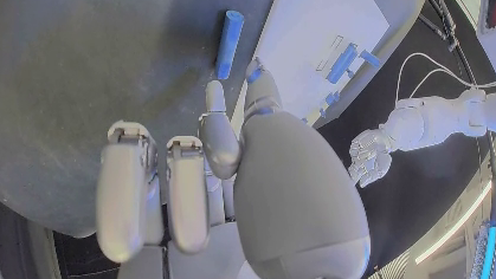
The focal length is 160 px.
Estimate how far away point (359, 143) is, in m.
0.405
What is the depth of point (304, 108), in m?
0.361
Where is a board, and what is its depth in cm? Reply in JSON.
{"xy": [316, 10], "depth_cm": 14.7}
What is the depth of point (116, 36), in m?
0.076
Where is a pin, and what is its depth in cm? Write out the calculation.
Location: (229, 43)
Opposite edges: (222, 80), (235, 11)
Apparent size = √((235 − 222)² + (80 − 11)²) = 70 px
Actual size ≈ 5.1 cm
Distance = focal length × actual size / apparent size = 160 × 5.1 / 70 = 11.7 cm
